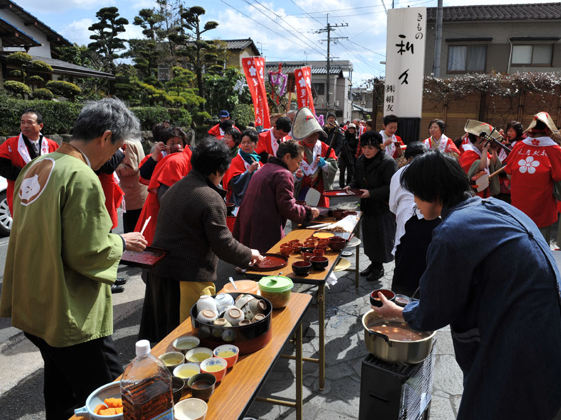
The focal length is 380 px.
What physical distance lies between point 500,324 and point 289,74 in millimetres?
16341

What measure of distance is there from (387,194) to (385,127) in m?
2.22

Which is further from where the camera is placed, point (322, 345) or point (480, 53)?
point (480, 53)

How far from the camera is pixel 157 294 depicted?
9.99 feet

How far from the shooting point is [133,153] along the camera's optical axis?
5.52 meters

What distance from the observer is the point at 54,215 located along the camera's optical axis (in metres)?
1.80

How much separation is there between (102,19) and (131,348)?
90.4 feet

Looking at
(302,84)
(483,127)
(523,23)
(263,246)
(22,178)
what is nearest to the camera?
(22,178)

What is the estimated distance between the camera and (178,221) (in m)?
2.78

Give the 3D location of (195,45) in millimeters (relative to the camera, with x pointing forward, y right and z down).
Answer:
(20727, -4543, -8865)

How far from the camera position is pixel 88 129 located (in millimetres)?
2006

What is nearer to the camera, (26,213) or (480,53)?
(26,213)

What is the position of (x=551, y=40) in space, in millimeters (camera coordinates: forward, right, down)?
(18760, 13500, -8485)

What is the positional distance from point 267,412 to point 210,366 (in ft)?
4.75

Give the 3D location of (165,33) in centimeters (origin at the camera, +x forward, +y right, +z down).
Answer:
(2487, -739, -1135)

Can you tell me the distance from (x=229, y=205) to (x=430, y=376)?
2.73 meters

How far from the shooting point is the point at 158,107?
17754 millimetres

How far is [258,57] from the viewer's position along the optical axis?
10434 mm

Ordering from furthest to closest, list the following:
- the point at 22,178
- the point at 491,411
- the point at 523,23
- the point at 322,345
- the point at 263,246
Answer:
the point at 523,23 → the point at 263,246 → the point at 322,345 → the point at 22,178 → the point at 491,411

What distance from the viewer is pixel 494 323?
156cm

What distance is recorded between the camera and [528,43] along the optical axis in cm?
1901

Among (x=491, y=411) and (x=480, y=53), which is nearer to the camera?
(x=491, y=411)

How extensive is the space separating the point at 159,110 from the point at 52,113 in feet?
16.6
